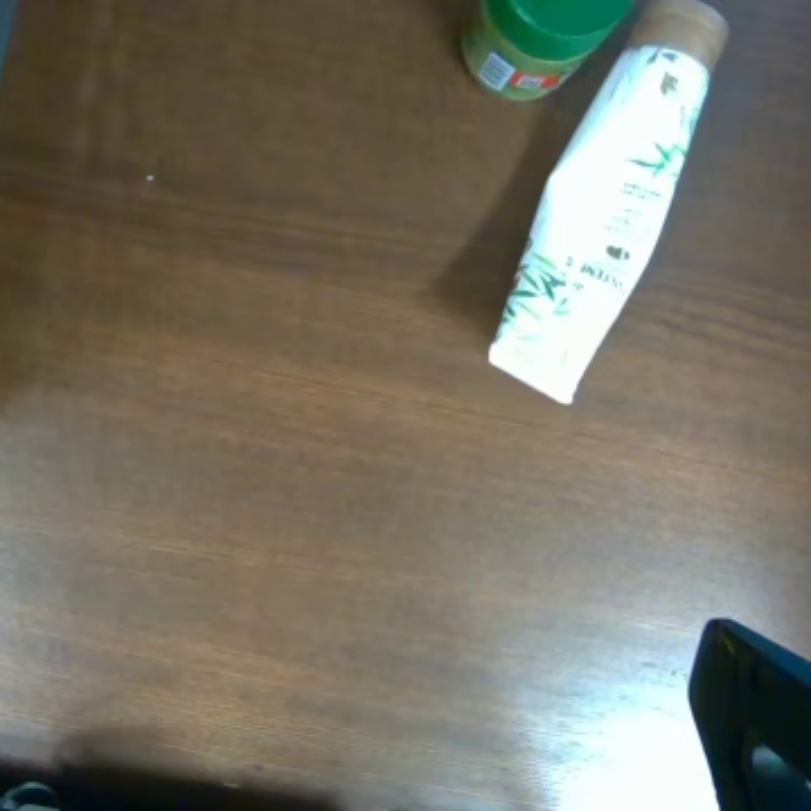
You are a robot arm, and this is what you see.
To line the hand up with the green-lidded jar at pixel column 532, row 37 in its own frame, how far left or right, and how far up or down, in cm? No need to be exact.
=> Move the gripper 9 cm right and 8 cm up.
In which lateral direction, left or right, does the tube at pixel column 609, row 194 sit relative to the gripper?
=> I'm going with right.
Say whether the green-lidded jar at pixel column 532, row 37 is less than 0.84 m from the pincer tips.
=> yes
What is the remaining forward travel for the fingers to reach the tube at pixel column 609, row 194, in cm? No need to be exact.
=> Still 33 cm.
